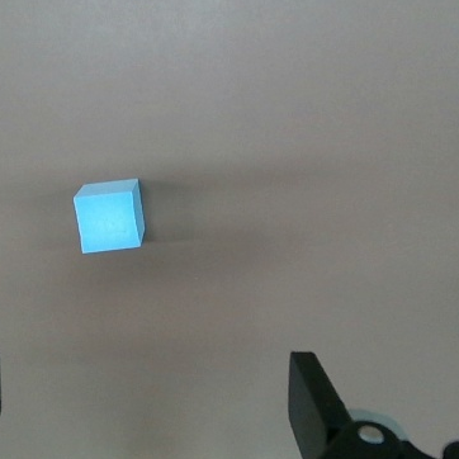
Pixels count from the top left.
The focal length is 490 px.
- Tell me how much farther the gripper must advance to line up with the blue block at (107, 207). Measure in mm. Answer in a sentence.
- Measured along the approach axis, the fingertips are short of the blue block at (107, 207) by 331 mm.
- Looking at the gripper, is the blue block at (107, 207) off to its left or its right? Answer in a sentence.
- Horizontally, the blue block at (107, 207) is offset from the gripper to the left.
